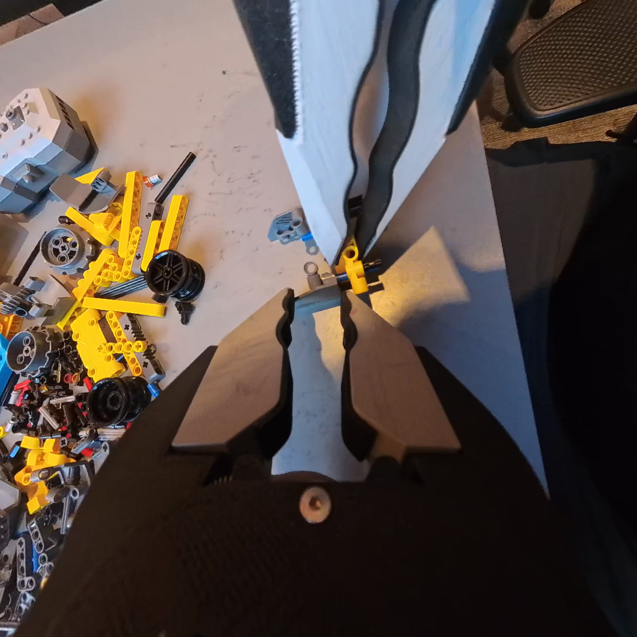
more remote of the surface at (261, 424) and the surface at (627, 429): the surface at (627, 429)
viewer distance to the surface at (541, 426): 0.207 m
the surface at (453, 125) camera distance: 0.102 m
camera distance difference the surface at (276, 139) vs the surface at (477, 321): 0.048 m
